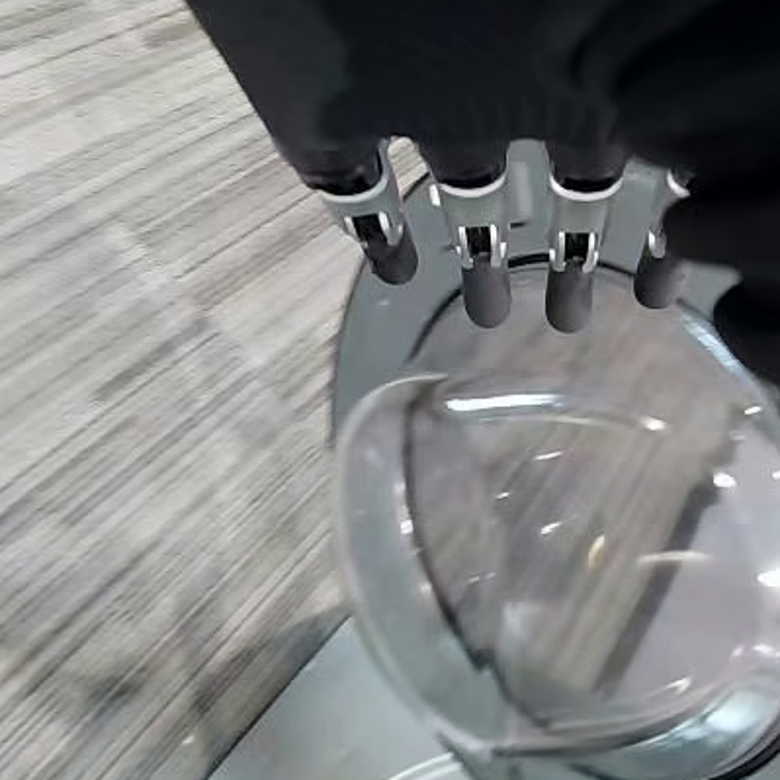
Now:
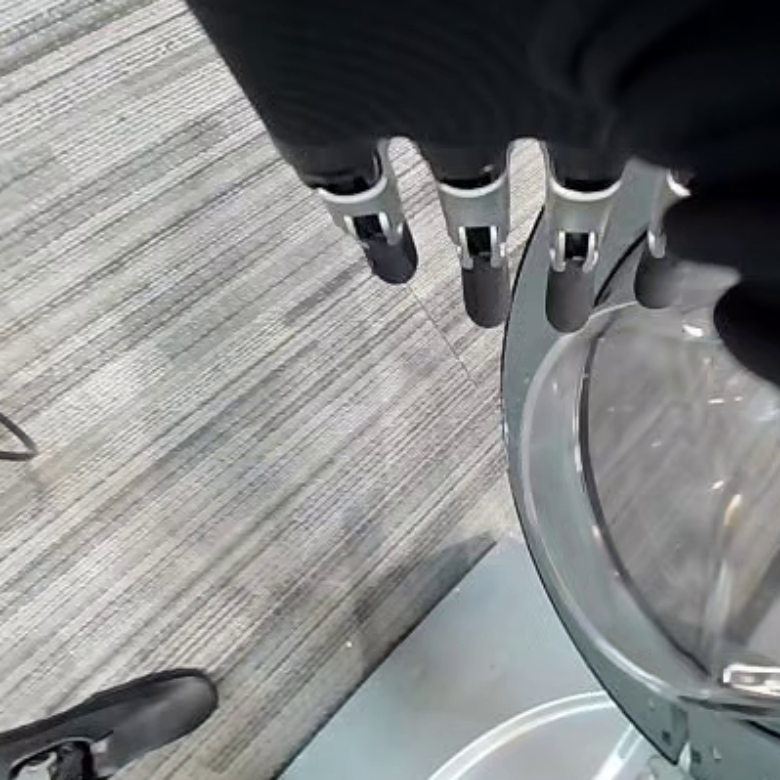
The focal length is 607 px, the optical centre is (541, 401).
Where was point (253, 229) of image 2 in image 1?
[54, 304]
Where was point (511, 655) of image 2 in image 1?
[359, 729]
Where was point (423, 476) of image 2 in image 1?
[267, 547]
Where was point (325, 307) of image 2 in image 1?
[144, 381]
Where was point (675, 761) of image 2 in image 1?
out of view
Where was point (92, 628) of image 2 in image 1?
out of view
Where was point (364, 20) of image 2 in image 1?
on the gripper
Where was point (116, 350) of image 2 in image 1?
out of view
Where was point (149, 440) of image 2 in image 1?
out of view
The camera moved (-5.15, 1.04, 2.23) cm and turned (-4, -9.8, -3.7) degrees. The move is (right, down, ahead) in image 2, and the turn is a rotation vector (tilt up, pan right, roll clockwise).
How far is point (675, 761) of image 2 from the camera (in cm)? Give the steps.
Match in image 1: out of view, so can't triangulate
Depth by eye ≈ 39.4 cm
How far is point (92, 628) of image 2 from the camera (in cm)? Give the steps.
Match in image 1: out of view, so can't triangulate
Depth by eye ≈ 51.2 cm
